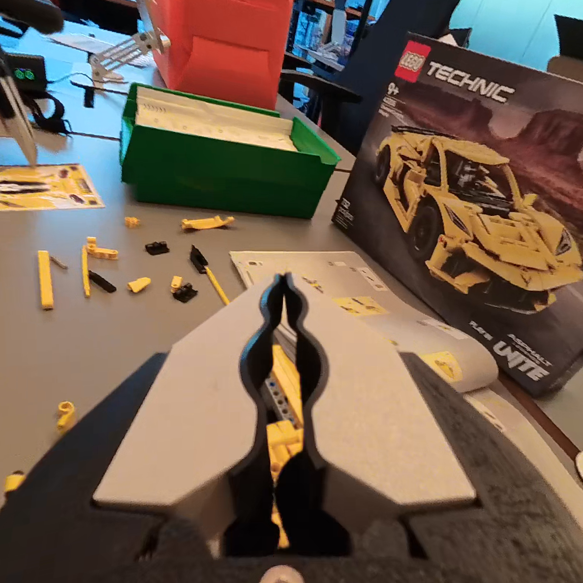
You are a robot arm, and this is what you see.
(1) Could you figure out which of the orange bag at (221, 25) and the green bin at (226, 173) is farther away?
[A] the green bin [B] the orange bag
Solution: B
(2) Determine whether the open instruction booklet at (353, 296) is located at a distance greater than 8.2 inches from the camera.
[A] No [B] Yes
Solution: B
(3) From the camera's point of view, which is nearer: the yellow lego assembly at (285, 378) or the surface at (221, 372)?
[A] the surface at (221, 372) [B] the yellow lego assembly at (285, 378)
Solution: A
